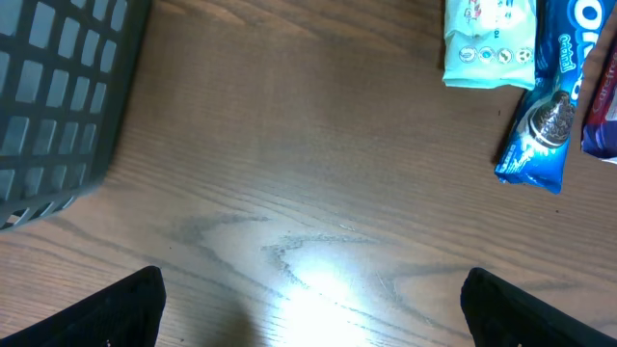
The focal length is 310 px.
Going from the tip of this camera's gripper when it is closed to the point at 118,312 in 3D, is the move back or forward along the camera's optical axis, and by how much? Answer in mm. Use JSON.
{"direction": "back", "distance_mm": 18}

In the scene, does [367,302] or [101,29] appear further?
[367,302]

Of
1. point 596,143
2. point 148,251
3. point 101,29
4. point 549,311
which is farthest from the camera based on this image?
point 148,251

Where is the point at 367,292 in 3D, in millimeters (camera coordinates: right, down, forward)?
(57, 117, 309)

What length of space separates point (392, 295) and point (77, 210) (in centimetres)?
33.5

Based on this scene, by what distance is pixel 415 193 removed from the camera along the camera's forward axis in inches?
11.83

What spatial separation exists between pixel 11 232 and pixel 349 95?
383 mm

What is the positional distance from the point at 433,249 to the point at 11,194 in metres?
0.339

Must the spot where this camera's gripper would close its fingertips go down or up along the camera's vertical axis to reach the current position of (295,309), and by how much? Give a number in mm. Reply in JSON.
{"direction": "down", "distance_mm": 103}

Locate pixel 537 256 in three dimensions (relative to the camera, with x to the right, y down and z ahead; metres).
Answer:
(0.217, 0.079, 0.296)

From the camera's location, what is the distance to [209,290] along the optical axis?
0.320 m

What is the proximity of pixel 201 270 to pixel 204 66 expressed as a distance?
0.205m

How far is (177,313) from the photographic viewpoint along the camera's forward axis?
32.4cm

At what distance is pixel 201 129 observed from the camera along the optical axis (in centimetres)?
31.1

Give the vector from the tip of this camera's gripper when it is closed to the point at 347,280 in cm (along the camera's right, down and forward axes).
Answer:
(3.8, 7.2, 21.5)

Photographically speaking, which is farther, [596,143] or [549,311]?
[596,143]

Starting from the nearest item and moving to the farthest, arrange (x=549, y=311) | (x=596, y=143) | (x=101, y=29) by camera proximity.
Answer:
(x=549, y=311) < (x=101, y=29) < (x=596, y=143)

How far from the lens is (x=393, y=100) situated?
29.7 centimetres

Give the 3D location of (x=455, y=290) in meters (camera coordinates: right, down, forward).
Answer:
(0.141, 0.114, 0.303)

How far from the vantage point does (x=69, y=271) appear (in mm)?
329

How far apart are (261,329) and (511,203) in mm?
275

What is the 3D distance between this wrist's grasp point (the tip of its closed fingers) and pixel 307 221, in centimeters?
21.4

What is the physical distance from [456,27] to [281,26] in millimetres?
157

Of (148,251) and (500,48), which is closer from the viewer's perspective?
(500,48)

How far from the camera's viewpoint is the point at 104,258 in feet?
1.068

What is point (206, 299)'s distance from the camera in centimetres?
32.1

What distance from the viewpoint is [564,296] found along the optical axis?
29.6 cm
